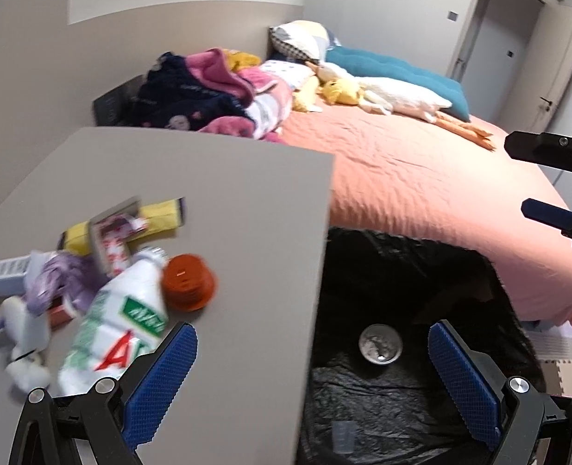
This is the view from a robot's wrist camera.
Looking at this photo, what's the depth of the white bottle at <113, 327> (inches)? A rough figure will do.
6 in.

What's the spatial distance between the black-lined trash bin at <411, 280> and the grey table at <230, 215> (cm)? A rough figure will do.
33 cm.

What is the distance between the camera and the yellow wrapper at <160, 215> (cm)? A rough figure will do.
27 cm.

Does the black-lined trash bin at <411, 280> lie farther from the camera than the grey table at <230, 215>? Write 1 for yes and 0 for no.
1

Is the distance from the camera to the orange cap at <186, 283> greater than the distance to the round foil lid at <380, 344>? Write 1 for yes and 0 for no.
0

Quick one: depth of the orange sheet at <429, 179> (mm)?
953 mm.

